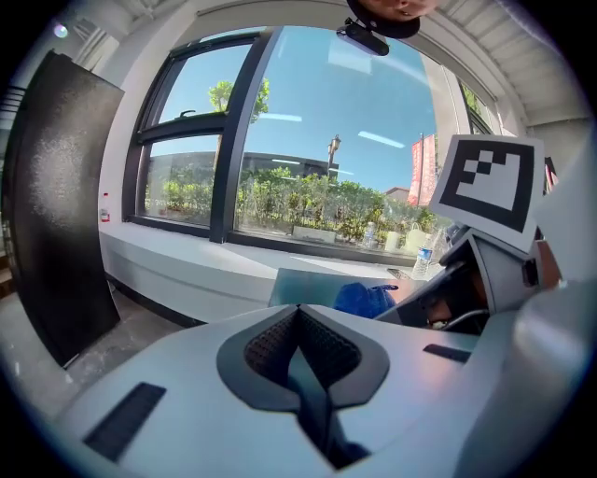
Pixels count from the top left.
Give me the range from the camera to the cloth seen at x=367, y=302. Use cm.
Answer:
14.1 centimetres
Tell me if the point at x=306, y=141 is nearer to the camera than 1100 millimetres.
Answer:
yes
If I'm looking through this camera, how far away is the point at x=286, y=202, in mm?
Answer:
792 millimetres
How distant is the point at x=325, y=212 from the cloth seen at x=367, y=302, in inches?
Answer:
27.8 inches
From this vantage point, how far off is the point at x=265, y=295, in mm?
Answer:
460 millimetres
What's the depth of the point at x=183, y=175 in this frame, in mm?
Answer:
735 millimetres
